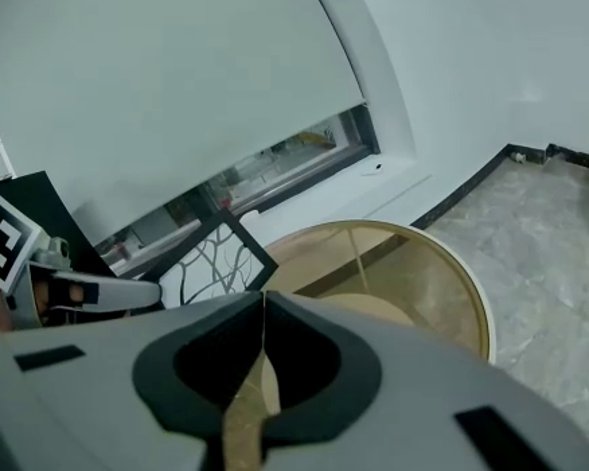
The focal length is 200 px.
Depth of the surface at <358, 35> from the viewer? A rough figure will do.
That's 0.54 m.
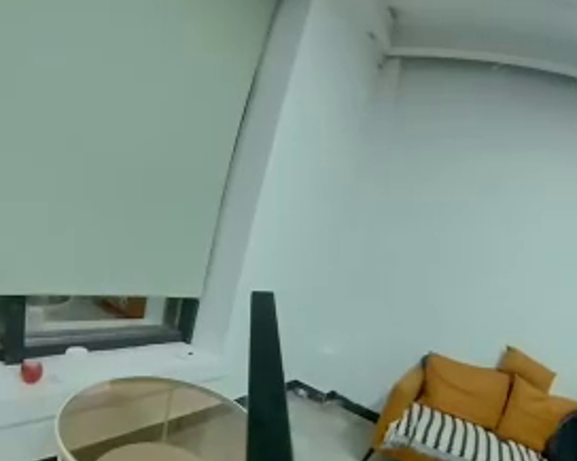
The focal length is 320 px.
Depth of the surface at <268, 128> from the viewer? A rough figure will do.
That's 1.61 m.
